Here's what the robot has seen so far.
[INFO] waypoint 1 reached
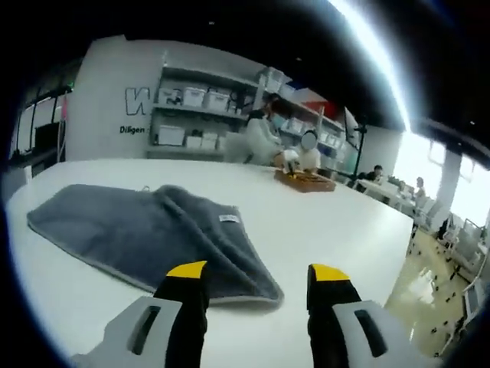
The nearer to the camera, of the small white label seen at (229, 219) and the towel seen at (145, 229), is the towel.
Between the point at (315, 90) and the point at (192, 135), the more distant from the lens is the point at (315, 90).
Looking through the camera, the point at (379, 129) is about 4.2m away.
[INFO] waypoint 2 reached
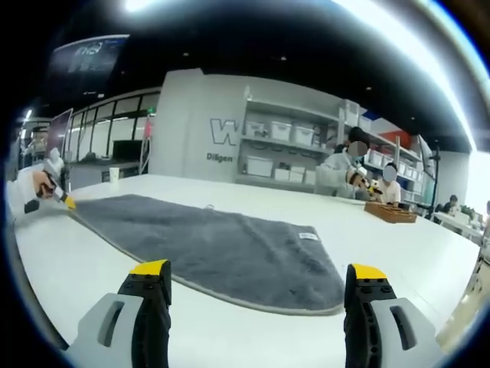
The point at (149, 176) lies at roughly 1.0m from the camera.
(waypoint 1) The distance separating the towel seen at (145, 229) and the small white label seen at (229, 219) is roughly 0.2m.
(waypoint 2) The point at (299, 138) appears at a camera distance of 2.1m.
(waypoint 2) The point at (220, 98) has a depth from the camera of 2.5m.
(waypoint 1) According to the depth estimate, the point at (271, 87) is 2.2m from the camera.
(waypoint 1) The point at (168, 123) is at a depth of 2.2m.
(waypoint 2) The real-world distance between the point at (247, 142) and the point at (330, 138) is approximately 1.6m.
